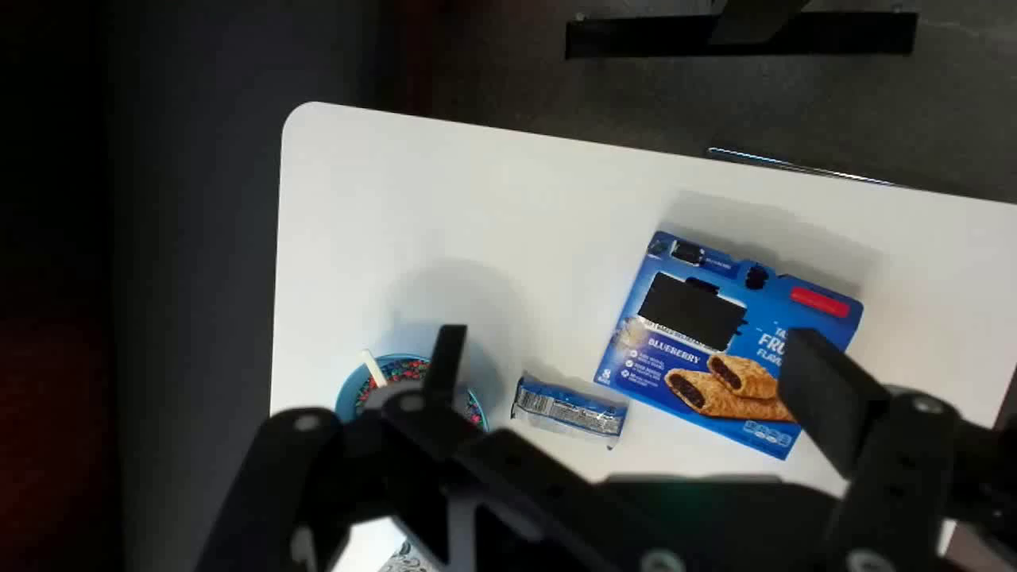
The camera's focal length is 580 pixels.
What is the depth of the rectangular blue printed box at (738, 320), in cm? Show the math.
Real size ≈ 16.5 cm
Opposite edges: (696, 423), (761, 265)
Size in pixels = √((761 − 696)² + (423 − 265)²) = 171 px
Depth = focal length × real size / size in pixels = 580 × 16.5 / 171 = 56.0 cm
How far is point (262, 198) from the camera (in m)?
0.993
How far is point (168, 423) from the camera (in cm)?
112.1
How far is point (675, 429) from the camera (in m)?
0.618
